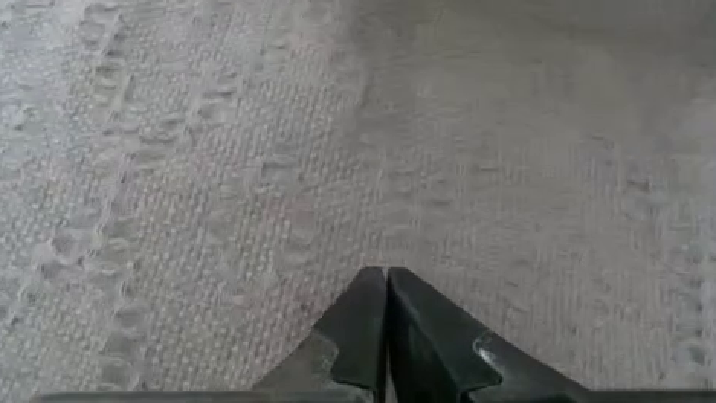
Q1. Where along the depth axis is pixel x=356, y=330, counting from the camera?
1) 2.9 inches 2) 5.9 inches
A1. 1

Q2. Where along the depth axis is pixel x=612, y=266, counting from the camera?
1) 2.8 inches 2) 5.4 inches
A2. 2

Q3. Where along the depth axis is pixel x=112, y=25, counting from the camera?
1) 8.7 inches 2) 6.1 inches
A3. 2

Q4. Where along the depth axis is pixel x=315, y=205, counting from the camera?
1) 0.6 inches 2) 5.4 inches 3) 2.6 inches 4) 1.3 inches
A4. 2

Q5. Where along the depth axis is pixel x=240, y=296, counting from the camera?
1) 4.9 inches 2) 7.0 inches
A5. 1

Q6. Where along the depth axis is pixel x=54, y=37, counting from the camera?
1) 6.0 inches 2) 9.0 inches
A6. 1

